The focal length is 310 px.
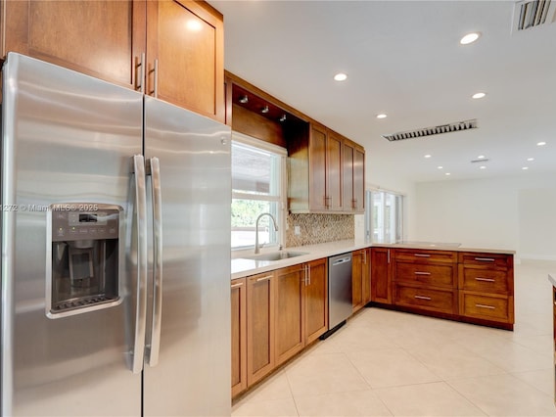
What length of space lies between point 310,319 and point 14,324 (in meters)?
2.31

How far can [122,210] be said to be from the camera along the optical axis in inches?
44.8

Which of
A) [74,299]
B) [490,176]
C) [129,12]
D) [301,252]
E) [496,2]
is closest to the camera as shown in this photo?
[74,299]

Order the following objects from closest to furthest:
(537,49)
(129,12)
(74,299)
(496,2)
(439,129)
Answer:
1. (74,299)
2. (129,12)
3. (496,2)
4. (537,49)
5. (439,129)

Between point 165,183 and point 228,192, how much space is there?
388mm

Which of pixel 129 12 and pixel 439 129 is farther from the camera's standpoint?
pixel 439 129

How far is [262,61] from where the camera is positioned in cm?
222

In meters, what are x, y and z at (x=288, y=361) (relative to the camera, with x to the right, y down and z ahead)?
(0.09, 1.32, 2.65)

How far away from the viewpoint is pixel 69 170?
1010mm

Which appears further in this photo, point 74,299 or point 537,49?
point 537,49

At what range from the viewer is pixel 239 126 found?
2.93 meters

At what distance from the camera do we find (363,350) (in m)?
2.87

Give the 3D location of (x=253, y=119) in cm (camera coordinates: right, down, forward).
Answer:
(-25, -89, 310)

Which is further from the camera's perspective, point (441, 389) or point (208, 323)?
point (441, 389)

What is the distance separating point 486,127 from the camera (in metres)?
3.71

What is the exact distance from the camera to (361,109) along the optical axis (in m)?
3.13

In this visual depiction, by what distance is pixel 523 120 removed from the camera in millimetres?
3425

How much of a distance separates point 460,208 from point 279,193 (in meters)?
7.42

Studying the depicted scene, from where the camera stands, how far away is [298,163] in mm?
3491

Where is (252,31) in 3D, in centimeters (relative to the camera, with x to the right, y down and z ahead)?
(-16, -107, 187)

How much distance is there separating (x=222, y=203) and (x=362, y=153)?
3.67m

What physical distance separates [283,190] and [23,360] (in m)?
2.80

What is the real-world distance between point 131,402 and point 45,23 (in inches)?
53.3
